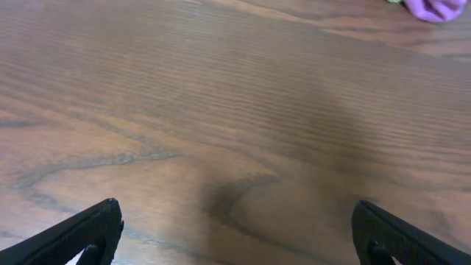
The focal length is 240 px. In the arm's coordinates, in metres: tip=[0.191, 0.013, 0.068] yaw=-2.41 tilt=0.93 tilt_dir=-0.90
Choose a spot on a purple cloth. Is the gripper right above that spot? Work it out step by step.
Purple cloth: at (430, 10)
Where the gripper would land: (223, 236)
Gap right in the image ~ 0.236 m
Gap up in the image ~ 0.246 m
Image right, in the arm's axes = (cos(yaw), sin(yaw)) = (cos(-2.41), sin(-2.41)) = (-0.744, -0.668)
Image up, in the arm's axes = (-sin(yaw), cos(yaw)) = (0.668, -0.744)
Move = gap right * image right + gap up * image up = 0.236 * (-0.744, -0.668) + 0.246 * (0.668, -0.744) = (-0.011, -0.341) m
New position = tip + move = (0.191, 0.013) + (-0.011, -0.341) = (0.180, -0.328) m
Length of the move = sqrt((-0.011)**2 + (-0.341)**2) = 0.341 m
Lined up (within 0.02 m)? 0.341 >= 0.02, so no
